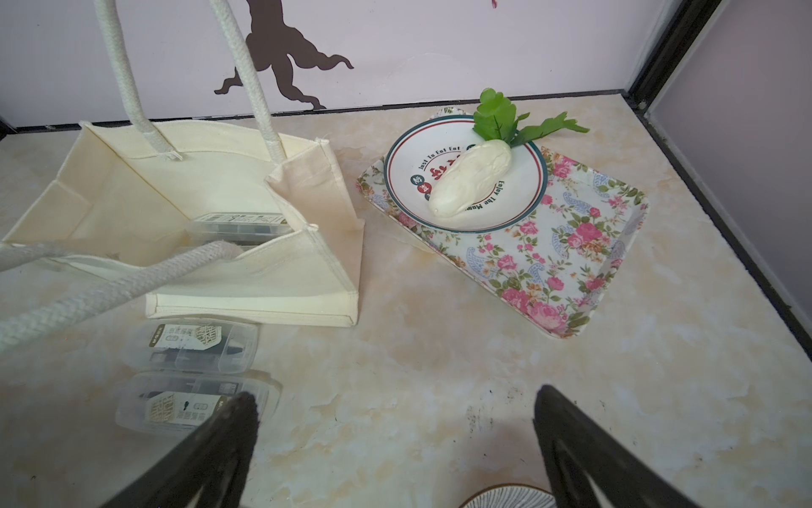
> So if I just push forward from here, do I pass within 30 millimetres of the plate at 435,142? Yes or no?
No
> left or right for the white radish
right
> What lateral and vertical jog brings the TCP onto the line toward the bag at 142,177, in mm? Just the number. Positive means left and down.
[256, -17]
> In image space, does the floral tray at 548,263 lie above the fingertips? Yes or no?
Yes
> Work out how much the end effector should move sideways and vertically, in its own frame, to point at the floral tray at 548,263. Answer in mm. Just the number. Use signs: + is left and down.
[-164, 68]
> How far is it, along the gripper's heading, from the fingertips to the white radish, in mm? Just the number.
247
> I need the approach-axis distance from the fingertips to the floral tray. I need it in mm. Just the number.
208
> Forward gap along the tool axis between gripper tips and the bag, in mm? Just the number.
217
